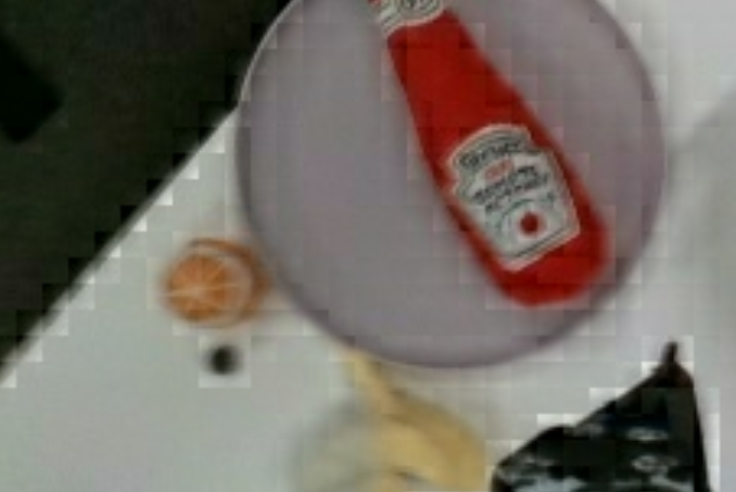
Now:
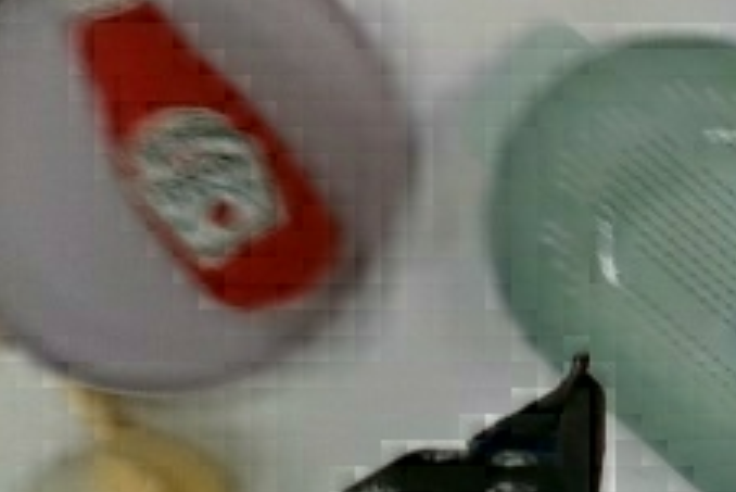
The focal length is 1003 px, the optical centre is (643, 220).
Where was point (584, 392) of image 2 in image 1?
on the gripper
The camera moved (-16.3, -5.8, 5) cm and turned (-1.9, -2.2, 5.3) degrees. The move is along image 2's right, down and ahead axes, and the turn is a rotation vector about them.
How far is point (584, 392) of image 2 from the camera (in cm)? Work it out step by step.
Match in image 1: it moves with the camera, so can't triangulate
Depth by eye ≈ 14.6 cm
